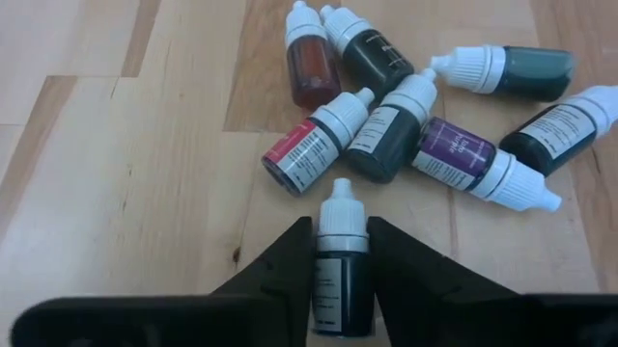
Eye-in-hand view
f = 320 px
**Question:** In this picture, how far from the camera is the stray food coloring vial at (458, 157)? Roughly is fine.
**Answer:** The camera is 10 cm from the stray food coloring vial at (458, 157).

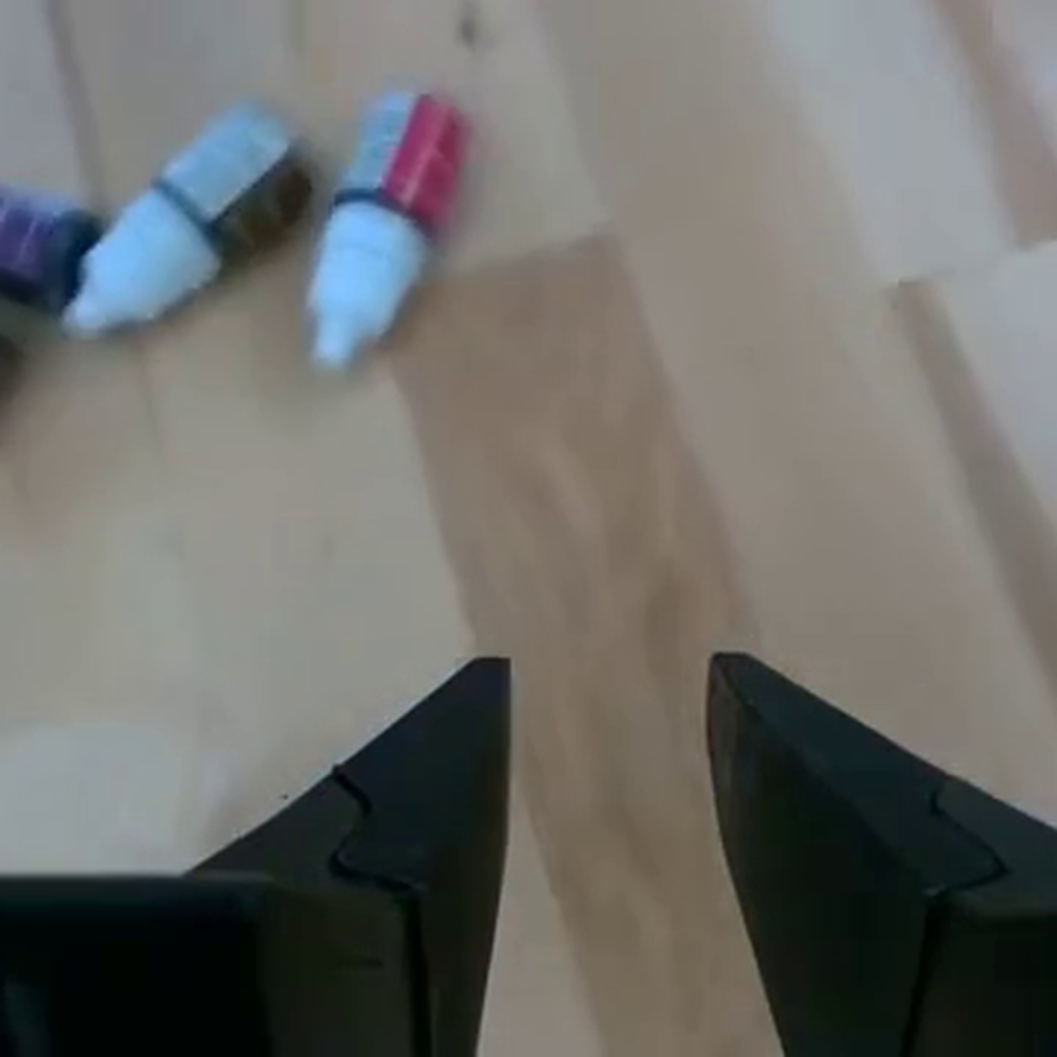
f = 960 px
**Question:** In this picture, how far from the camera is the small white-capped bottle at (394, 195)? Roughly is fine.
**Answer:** The camera is 16 cm from the small white-capped bottle at (394, 195).

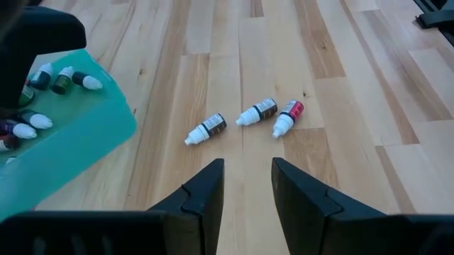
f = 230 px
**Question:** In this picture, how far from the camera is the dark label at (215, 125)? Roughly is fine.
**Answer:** The camera is 25 cm from the dark label at (215, 125).

